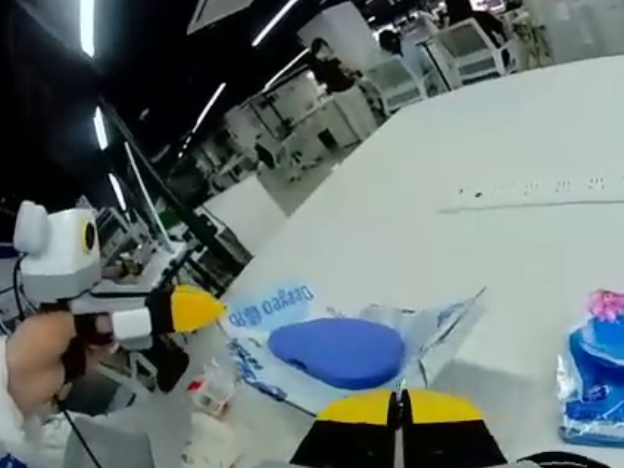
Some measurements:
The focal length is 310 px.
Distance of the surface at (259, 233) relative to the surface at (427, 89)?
My estimate is 1.99 m.

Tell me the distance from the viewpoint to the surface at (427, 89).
Somewhere near 2.55 m.

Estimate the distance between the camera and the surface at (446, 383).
Roughly 0.20 m from the viewpoint.

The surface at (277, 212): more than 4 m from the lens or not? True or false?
False

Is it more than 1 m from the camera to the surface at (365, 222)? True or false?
False

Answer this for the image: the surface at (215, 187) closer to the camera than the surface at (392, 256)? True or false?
False

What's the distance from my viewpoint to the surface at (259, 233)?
Around 2.09 m.

